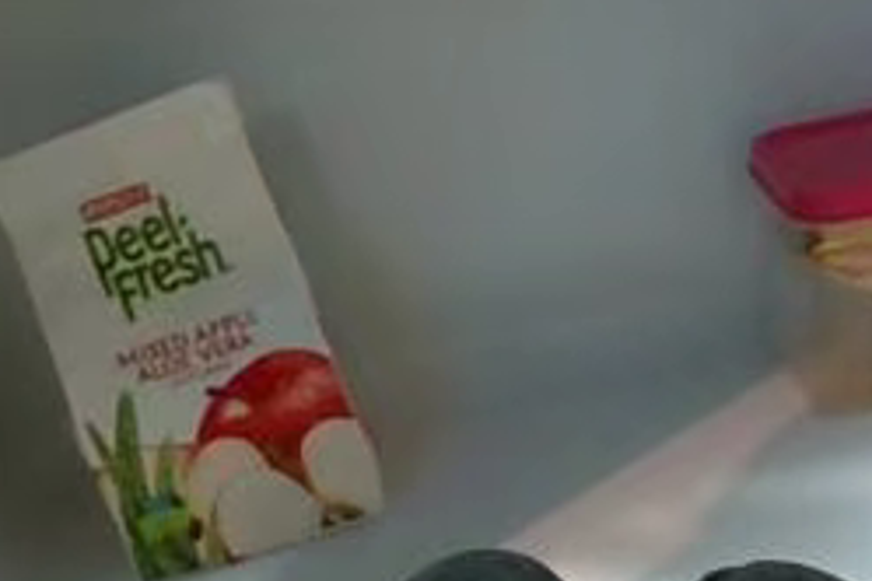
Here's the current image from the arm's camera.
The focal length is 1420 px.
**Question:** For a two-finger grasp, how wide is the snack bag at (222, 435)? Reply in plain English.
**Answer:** Something like 71 millimetres.

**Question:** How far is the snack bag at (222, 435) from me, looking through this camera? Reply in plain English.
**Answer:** 387 millimetres or so.

